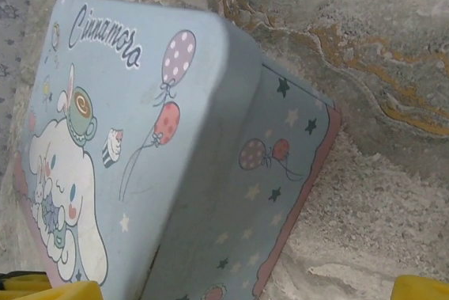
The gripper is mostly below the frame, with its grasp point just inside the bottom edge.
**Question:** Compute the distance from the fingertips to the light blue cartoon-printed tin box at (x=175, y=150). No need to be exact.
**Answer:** 5 cm

